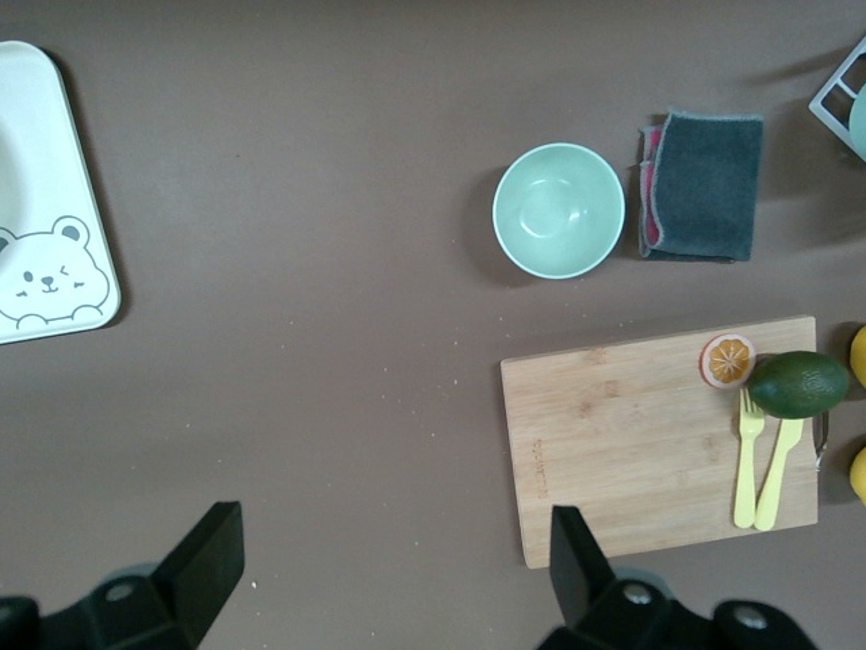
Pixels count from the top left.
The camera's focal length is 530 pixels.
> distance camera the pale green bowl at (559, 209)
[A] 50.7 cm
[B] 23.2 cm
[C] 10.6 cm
A
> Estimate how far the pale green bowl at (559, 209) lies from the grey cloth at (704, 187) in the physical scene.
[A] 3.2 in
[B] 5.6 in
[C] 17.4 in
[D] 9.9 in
B
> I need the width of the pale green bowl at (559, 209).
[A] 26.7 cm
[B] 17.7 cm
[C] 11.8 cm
C
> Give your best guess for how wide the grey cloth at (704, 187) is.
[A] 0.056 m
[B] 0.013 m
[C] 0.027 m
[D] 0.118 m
D
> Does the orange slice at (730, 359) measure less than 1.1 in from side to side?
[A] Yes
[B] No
B
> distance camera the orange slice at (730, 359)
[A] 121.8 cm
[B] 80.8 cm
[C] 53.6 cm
C
